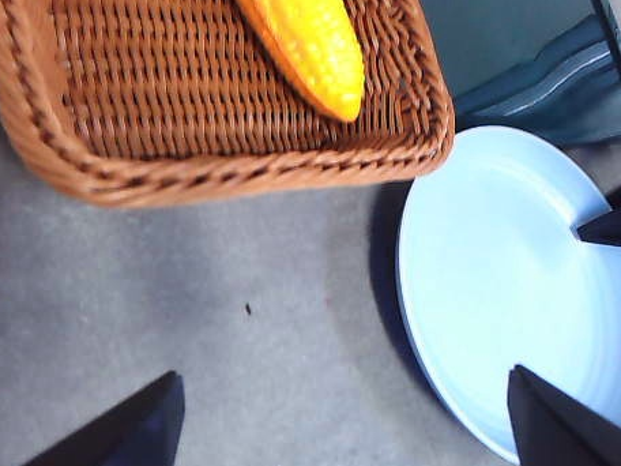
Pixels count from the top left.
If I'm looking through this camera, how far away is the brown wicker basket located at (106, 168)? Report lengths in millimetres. 213 millimetres
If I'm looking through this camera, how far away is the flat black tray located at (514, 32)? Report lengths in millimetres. 456 millimetres
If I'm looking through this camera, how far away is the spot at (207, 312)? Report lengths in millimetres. 283 millimetres
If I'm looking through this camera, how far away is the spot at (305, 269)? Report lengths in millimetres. 314 millimetres
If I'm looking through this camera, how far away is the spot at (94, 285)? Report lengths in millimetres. 265 millimetres
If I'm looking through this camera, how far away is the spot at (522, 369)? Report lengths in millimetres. 117 millimetres
